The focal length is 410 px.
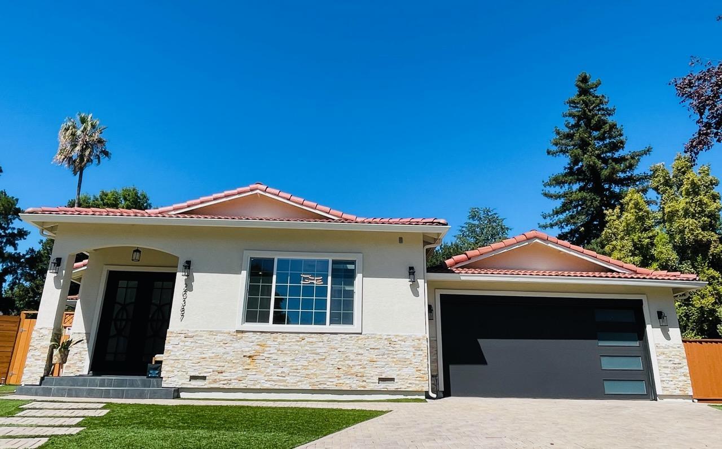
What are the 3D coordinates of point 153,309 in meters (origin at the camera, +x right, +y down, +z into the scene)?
(-5.56, 2.29, 11.12)

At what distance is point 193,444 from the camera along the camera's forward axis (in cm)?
505

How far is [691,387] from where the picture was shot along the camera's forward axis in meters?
9.97

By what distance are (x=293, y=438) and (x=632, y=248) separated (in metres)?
18.1

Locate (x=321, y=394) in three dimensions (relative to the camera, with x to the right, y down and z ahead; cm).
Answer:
(-86, 368, 896)

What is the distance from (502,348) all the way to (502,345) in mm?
80

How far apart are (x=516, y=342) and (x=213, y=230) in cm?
781

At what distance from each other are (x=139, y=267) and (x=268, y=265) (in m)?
4.19

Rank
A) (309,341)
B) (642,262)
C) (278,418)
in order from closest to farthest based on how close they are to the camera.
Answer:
1. (278,418)
2. (309,341)
3. (642,262)

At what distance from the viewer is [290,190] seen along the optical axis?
11.3m

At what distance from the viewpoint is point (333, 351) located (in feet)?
29.7

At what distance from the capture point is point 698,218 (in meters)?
16.6

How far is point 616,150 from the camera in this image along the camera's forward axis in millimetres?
26250

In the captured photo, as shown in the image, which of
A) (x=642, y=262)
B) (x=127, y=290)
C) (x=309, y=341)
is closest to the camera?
(x=309, y=341)

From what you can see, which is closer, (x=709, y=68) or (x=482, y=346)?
(x=709, y=68)

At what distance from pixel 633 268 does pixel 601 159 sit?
18279mm

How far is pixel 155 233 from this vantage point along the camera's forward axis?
9.68 meters

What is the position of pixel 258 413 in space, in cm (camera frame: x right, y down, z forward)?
(-172, 317, 693)

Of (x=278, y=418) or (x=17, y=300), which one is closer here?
(x=278, y=418)

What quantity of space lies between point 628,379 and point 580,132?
2052cm

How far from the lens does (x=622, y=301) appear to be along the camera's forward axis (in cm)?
1055

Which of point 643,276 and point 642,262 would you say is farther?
point 642,262

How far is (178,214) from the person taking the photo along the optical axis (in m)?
10.1
